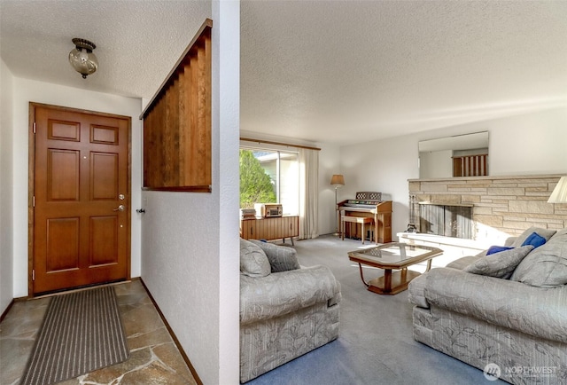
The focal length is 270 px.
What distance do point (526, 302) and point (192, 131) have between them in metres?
2.22

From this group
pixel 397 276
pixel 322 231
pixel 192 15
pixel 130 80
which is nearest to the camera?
pixel 192 15

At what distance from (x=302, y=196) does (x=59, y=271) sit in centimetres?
434

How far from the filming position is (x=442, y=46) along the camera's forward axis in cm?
216

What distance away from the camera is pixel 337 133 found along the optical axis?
551 centimetres

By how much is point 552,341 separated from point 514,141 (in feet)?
12.6

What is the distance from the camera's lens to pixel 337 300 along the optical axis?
203cm

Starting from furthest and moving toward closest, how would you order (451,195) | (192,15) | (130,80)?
(451,195) → (130,80) → (192,15)

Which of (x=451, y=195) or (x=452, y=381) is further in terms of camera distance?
(x=451, y=195)

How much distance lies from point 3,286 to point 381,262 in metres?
3.57

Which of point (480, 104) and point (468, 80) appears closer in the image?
point (468, 80)

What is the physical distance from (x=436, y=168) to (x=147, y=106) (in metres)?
4.95

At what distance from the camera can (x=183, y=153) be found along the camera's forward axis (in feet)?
6.34

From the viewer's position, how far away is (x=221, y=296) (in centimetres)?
137

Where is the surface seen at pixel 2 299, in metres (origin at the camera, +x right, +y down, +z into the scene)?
(-2.48, 0.94, 2.35)

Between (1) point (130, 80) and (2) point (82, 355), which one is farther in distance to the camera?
(1) point (130, 80)

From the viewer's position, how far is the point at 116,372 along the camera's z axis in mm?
1695

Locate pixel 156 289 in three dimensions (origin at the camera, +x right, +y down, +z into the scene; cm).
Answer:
(-124, 94, 259)

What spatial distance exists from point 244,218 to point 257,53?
2.99 meters

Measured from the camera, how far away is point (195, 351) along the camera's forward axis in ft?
5.51

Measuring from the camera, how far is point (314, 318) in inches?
75.2

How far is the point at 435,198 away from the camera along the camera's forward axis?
509cm

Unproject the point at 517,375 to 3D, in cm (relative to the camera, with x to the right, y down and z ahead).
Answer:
(137, 107, 155)
